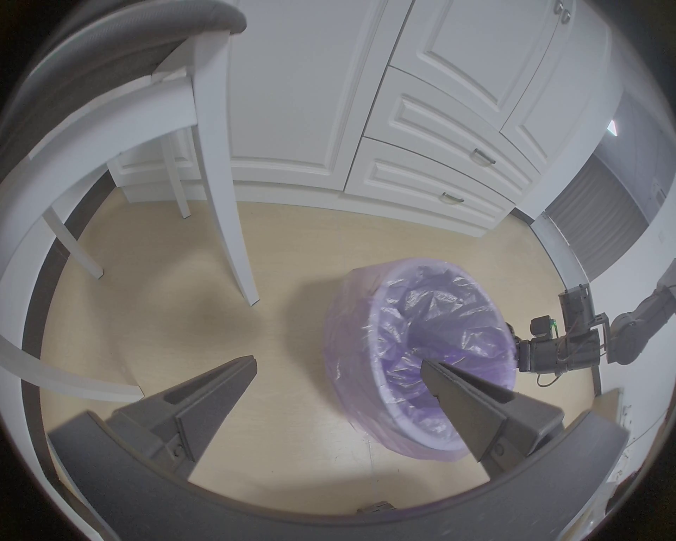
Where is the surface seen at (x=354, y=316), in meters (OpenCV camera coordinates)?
(0.018, 0.047, 0.188)

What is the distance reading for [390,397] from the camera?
0.130m

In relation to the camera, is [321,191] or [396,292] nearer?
[396,292]

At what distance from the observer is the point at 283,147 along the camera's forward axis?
15.82 inches

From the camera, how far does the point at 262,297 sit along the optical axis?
0.389 metres

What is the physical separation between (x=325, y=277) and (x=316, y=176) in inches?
11.46

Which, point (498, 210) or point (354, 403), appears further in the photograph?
point (498, 210)

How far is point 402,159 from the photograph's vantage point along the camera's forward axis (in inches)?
17.96

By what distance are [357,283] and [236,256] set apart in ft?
0.566

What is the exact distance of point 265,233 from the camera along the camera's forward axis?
0.488m

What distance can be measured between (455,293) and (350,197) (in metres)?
0.450

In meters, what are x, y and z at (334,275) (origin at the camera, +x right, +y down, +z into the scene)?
(-0.008, 0.010, 0.470)

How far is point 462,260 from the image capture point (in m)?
0.661

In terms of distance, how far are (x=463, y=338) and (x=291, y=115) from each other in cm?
55.9

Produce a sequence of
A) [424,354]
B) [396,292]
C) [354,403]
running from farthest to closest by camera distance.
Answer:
1. [424,354]
2. [396,292]
3. [354,403]

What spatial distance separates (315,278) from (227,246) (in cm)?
25.8

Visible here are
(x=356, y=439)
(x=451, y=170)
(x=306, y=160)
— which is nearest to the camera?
(x=356, y=439)

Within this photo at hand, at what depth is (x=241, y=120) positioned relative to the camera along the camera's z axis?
321 mm

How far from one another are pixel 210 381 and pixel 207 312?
0.357 metres

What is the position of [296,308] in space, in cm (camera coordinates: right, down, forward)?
(-9.2, 8.0, 39.7)

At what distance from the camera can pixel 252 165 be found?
429mm

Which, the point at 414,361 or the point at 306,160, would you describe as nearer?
the point at 414,361

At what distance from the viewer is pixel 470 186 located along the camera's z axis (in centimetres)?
52.9
